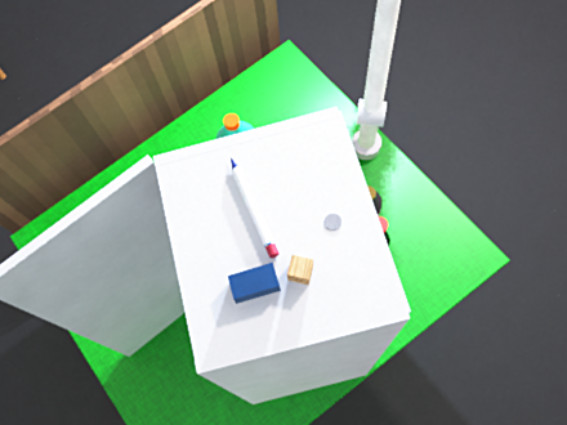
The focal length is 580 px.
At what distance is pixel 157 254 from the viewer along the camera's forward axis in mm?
986

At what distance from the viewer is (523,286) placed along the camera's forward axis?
195.0 cm

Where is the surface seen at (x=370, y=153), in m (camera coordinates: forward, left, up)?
(1.410, -0.207, 0.140)

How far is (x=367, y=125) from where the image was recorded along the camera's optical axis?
1.312m

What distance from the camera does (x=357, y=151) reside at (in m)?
1.414

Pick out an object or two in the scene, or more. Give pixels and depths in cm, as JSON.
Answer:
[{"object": "cube", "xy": [300, 269], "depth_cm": 67.1}, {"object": "marker", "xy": [254, 210], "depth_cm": 71.4}, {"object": "block", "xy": [254, 282], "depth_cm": 66.9}]

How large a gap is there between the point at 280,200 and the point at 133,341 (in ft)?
2.183

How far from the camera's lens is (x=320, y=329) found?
67.0 centimetres

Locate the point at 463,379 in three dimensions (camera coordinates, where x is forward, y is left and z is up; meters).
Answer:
(1.854, -0.561, -0.522)

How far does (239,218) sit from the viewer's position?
72.6 cm

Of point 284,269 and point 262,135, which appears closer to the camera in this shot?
point 284,269

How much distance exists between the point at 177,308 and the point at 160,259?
28.6 cm

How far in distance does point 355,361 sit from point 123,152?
931mm

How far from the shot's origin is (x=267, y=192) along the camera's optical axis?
73.6cm

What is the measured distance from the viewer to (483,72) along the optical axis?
225.1cm

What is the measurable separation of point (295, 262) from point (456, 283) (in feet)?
2.458

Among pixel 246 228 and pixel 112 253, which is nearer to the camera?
pixel 246 228
